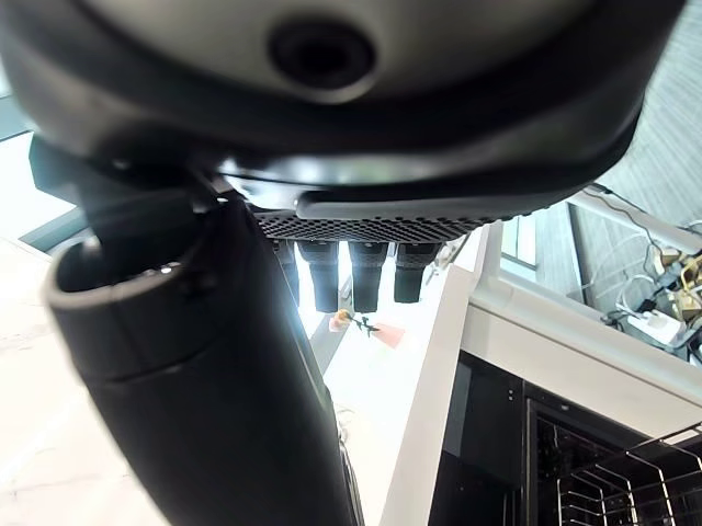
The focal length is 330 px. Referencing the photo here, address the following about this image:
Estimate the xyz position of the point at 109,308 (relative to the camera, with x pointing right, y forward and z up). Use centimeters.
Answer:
(-3.4, 4.6, -0.5)

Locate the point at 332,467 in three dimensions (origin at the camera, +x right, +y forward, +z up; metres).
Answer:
(-0.004, 0.076, -0.044)

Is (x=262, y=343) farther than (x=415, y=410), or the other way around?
(x=415, y=410)

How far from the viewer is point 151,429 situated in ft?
0.17

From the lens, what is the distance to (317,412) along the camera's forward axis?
0.236 feet

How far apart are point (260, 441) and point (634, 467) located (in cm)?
52.6

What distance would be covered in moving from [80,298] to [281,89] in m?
0.04

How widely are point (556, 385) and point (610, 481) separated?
115 mm

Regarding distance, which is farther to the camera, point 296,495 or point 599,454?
point 599,454

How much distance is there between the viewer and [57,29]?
0.121ft

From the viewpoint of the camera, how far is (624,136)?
0.164ft

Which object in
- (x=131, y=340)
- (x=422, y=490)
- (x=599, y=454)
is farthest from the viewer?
(x=599, y=454)

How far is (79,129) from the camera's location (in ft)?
0.15

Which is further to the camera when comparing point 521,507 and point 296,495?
point 521,507

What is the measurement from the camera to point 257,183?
0.06 m

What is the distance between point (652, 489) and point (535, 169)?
20.85 inches

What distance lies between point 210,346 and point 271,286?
0.60 inches

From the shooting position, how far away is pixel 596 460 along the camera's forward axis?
15.47 inches

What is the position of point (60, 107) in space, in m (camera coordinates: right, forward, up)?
(-0.038, 0.043, 0.022)

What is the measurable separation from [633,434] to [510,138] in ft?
1.77

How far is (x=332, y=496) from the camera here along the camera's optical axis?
0.07 metres

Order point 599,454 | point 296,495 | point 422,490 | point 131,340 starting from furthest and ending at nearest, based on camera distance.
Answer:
1. point 599,454
2. point 422,490
3. point 296,495
4. point 131,340

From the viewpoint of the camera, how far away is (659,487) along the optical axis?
0.38 m
